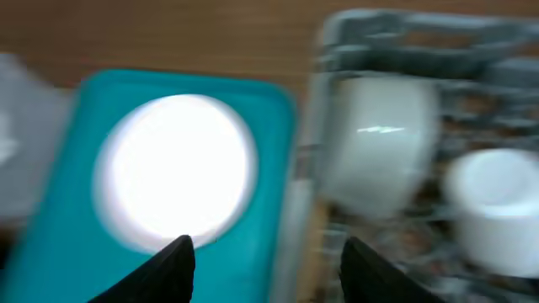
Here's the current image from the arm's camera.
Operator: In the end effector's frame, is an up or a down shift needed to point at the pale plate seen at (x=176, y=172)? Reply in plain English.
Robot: To aim directly at the pale plate seen at (x=176, y=172), the end effector must shift, in its own frame, down.
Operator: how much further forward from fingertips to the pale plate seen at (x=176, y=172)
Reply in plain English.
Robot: Along where the gripper points, the separation between its tips and the pale plate seen at (x=176, y=172) is 21.6 cm.
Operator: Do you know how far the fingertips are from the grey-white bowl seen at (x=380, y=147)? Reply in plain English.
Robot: The distance separating the grey-white bowl seen at (x=380, y=147) from the fingertips is 11.1 cm.
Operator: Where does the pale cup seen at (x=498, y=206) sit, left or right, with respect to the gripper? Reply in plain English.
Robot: With respect to the fingers, the pale cup seen at (x=498, y=206) is located on the right.
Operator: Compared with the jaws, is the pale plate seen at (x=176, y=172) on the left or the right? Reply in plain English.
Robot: With respect to the fingers, the pale plate seen at (x=176, y=172) is located on the left.
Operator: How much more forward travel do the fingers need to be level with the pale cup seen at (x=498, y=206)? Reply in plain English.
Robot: Counting only the direction the gripper points, the pale cup seen at (x=498, y=206) is ahead of the jaw tips by 7.6 cm.
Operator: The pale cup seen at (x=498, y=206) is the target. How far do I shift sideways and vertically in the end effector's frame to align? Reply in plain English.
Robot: Aligning the claw with the pale cup seen at (x=498, y=206) in gripper coordinates takes 15.2 cm right and 3.7 cm down.
